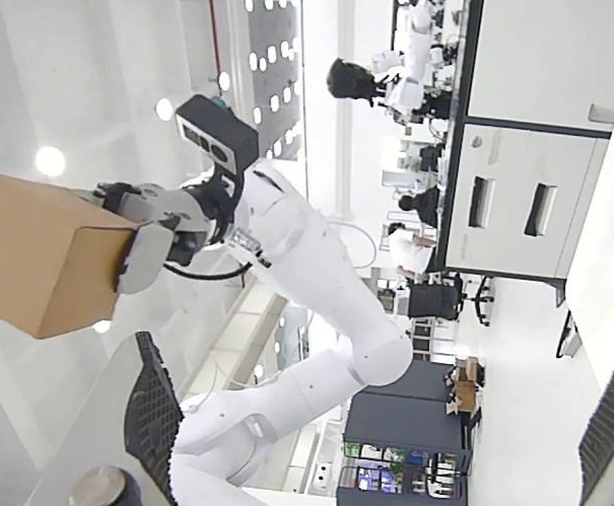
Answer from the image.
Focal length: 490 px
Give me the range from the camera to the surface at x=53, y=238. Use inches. 13.1
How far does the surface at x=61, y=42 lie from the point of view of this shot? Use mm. 4235
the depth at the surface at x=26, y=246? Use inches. 13.3
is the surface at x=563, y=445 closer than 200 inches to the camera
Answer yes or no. yes
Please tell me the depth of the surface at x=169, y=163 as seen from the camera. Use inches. 216.1
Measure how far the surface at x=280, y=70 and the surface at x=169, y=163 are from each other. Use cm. 196.6
